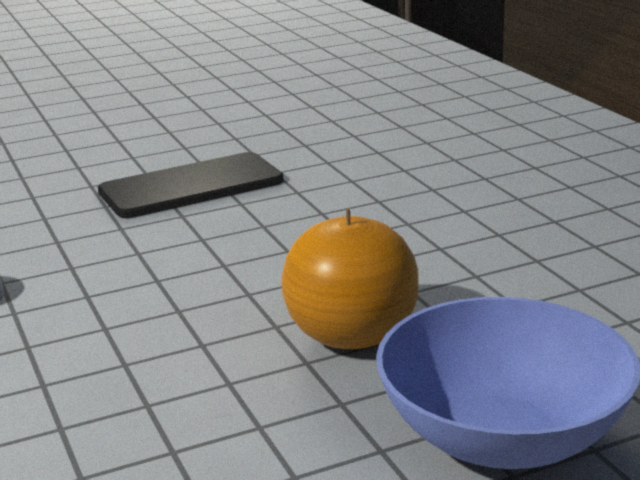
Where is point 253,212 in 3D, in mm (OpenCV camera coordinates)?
(-52, -22, 865)

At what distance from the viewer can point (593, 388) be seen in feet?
1.929

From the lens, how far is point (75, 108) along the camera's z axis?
3.685 ft

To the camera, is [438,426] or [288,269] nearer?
[438,426]

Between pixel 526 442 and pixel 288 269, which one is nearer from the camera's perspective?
pixel 526 442

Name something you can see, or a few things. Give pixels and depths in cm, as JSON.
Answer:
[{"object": "phone", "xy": [188, 184], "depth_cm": 90.1}]

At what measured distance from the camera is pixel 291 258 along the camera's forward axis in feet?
2.136

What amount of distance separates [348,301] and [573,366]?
5.13 inches

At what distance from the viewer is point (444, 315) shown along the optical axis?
2.038 feet

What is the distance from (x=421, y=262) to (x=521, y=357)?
16.6 centimetres

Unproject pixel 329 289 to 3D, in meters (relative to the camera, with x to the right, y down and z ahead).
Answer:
(0.005, 0.028, 0.627)

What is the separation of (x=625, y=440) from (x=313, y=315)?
18.6 centimetres

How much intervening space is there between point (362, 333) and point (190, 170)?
0.341 meters

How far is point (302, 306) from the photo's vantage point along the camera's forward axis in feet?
2.099

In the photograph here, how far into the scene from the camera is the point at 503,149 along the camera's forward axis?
0.969m

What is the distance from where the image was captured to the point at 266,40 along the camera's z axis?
4.385 ft

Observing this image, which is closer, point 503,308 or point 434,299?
point 503,308

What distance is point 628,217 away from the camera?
828 mm
